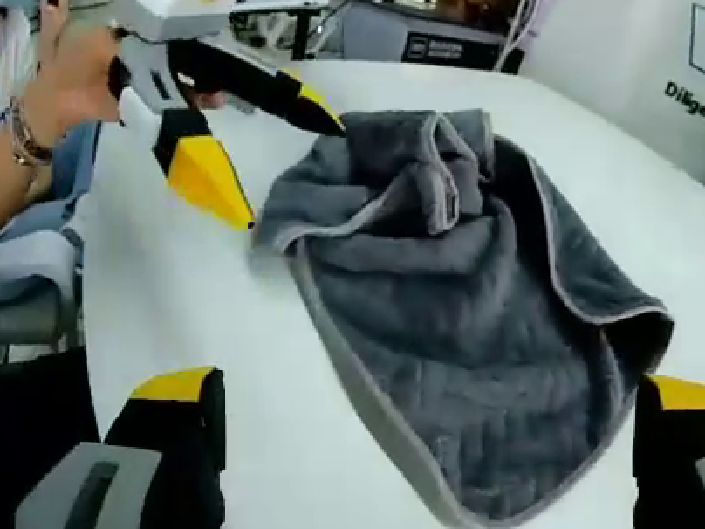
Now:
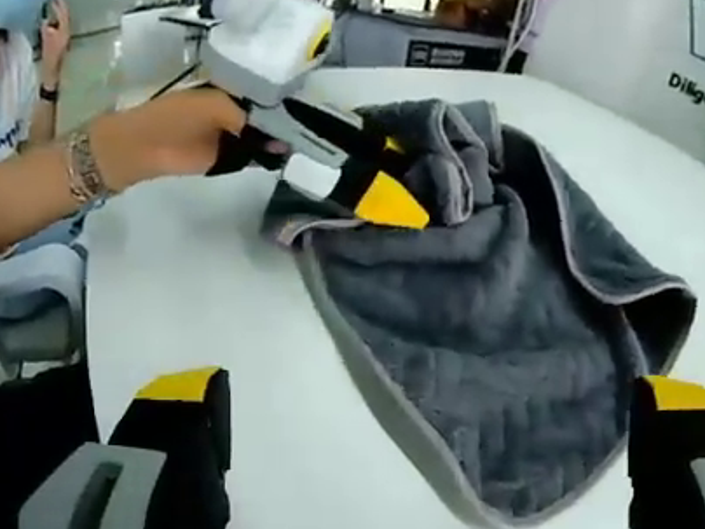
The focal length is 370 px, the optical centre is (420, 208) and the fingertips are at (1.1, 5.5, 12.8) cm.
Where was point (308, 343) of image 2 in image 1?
[300, 349]
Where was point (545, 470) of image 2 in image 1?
[519, 479]
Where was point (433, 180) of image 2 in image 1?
[418, 190]
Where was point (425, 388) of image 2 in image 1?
[411, 400]
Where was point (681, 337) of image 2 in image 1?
[656, 358]
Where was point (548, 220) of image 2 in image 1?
[535, 236]
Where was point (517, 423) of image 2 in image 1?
[495, 434]
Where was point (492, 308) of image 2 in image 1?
[477, 322]
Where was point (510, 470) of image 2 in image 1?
[487, 478]
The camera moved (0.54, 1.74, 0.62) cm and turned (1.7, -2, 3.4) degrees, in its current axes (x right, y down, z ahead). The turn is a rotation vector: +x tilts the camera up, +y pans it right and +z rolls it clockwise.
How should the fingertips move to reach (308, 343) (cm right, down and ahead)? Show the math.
In image 1: (300, 349)
Lens distortion: too large to triangulate
Depth by eye: about 19.7 cm
Right of the camera: about -6.5 cm
Down from the camera: about 7.8 cm
From the fingertips = (right, down, depth) - fingertips = (-6.5, 7.8, 19.7) - (1.1, 5.5, 12.8) = (-7.6, 2.3, 6.9) cm
Would the fingertips close on that exact spot? no
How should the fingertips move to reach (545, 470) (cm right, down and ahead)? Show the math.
In image 1: (519, 479)
Lens distortion: too large to triangulate
Depth by eye: about 14.3 cm
Right of the camera: about 6.3 cm
Down from the camera: about 13.1 cm
From the fingertips = (right, down, depth) - fingertips = (6.3, 13.1, 14.3) - (1.1, 5.5, 12.8) = (5.2, 7.6, 1.5) cm
Would the fingertips close on that exact spot? no
